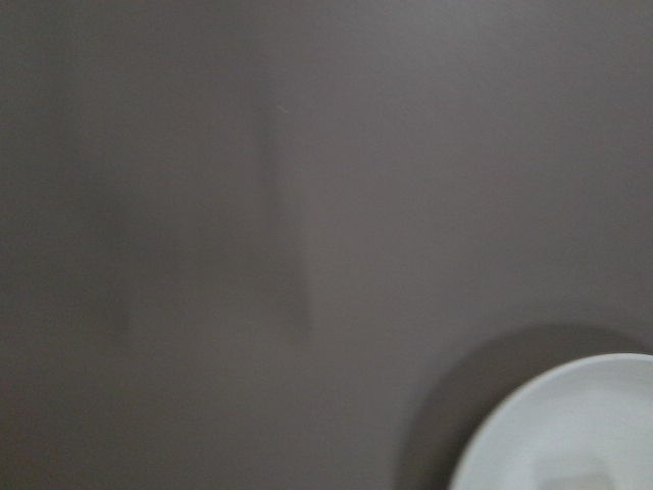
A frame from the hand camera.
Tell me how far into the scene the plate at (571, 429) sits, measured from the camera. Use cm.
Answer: 24.5 centimeters
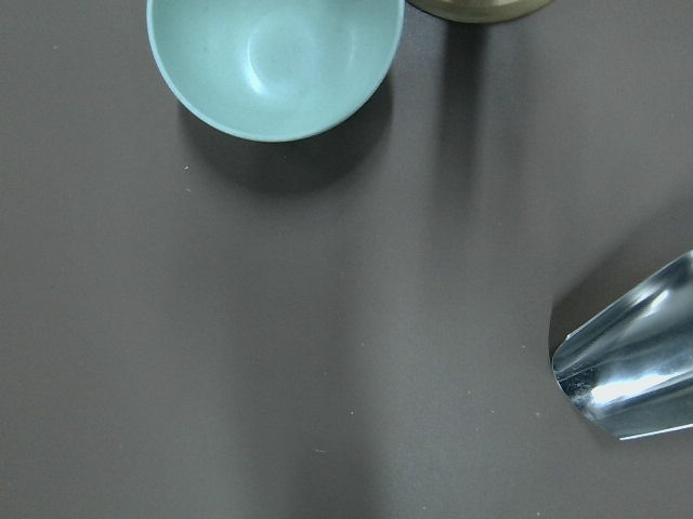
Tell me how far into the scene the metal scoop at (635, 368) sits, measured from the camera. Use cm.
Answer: 29.5 centimeters
